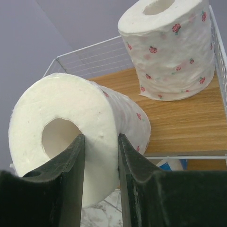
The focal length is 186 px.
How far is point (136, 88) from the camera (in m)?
0.32
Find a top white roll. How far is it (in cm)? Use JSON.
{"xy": [170, 47], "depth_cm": 20.6}
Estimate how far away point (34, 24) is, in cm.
64.1
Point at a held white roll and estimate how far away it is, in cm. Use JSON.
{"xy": [100, 108], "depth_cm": 13.7}
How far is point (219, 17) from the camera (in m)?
0.46
